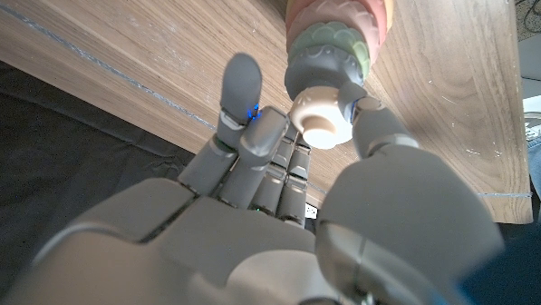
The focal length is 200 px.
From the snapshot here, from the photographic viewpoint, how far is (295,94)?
0.149m

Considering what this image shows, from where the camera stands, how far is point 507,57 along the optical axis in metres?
0.179

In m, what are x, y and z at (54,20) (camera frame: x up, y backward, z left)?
(0.174, -0.311, 0.309)

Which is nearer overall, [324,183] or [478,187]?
[478,187]

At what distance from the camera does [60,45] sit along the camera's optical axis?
0.362m

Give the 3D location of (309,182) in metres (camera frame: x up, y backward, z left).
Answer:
(-0.088, -0.637, -0.125)

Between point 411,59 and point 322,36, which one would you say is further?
point 411,59

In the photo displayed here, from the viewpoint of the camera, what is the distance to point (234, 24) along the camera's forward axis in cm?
23.1

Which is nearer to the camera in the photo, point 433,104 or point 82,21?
point 433,104

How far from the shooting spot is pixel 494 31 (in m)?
0.166

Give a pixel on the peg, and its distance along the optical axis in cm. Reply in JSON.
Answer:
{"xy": [322, 124], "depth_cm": 12.9}

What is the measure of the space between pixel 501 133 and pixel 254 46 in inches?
13.22

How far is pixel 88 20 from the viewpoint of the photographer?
292 millimetres

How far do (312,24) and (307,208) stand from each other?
0.841 metres

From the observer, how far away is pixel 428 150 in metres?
0.324

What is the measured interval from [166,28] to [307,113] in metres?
0.237

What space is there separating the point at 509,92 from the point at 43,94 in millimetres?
844

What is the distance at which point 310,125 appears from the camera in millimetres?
132
